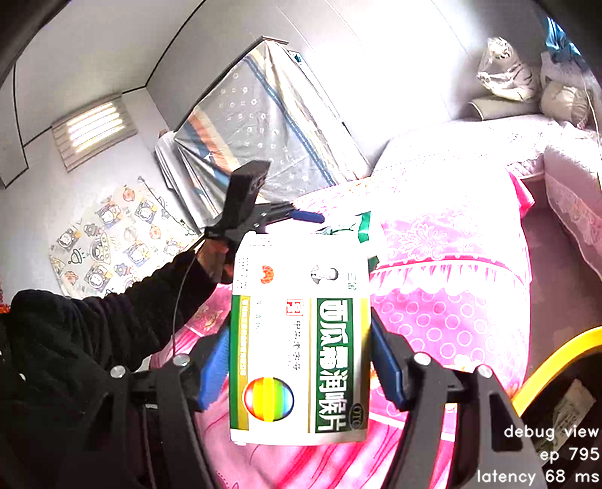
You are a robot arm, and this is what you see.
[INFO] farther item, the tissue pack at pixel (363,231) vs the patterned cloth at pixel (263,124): patterned cloth
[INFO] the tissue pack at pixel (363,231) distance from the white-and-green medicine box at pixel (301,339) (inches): 9
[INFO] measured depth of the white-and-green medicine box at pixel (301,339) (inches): 4
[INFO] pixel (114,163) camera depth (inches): 76
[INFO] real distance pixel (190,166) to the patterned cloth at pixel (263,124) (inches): 43
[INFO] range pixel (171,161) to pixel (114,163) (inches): 30
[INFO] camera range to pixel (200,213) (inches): 103
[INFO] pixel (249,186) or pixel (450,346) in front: pixel (450,346)
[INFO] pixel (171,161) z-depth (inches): 91
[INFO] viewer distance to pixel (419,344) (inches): 7
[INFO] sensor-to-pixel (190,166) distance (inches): 86
